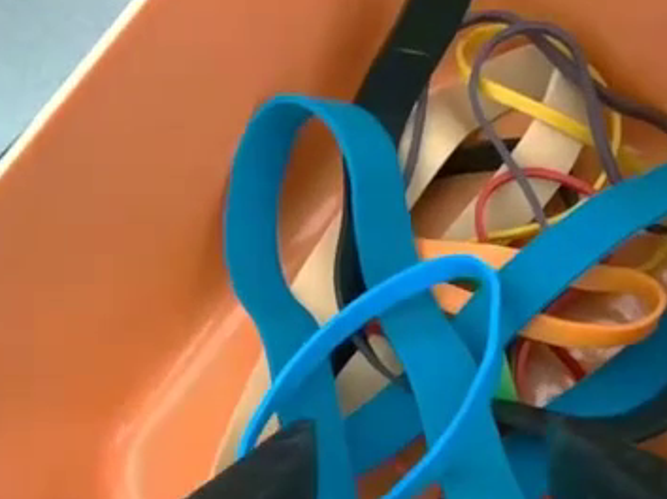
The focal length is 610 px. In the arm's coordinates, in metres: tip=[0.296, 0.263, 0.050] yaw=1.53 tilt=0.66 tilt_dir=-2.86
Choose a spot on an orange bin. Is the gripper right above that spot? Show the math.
Orange bin: pixel (19, 413)
Where the gripper would land: (436, 440)
Error right in the image ~ -0.104 m
Error up in the image ~ 0.009 m
Image right, in the arm's axes = (cos(yaw), sin(yaw)) = (cos(1.53), sin(1.53)) = (0.041, 0.999)
Image up, in the arm's axes = (-sin(yaw), cos(yaw)) = (-0.999, 0.041)
Move = error right * image right + error up * image up = -0.104 * (0.041, 0.999) + 0.009 * (-0.999, 0.041) = (-0.013, -0.104) m
Goal = tip + move = (0.296, 0.263) + (-0.013, -0.104) = (0.283, 0.159) m
Length of the move = sqrt((-0.013)**2 + (-0.104)**2) = 0.105 m
Lined up (within 0.02 m)? 0.105 >= 0.02, so no
